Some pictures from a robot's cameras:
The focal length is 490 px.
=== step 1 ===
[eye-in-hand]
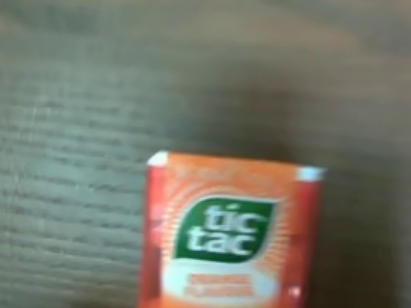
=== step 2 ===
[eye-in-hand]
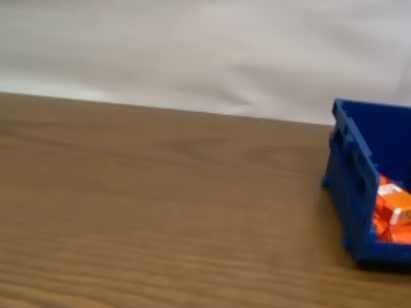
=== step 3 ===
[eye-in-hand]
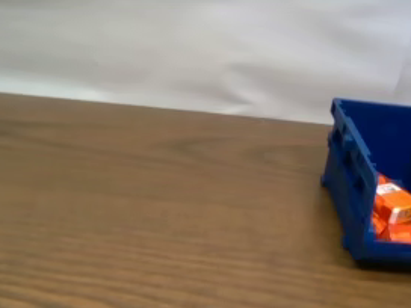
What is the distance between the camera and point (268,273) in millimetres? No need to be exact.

Around 362 millimetres

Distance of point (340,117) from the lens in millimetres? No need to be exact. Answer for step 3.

Around 431 millimetres

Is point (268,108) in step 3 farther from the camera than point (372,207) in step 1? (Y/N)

Y

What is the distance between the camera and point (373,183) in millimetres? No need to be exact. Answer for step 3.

Around 350 millimetres

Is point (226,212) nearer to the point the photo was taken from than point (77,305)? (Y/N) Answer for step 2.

N

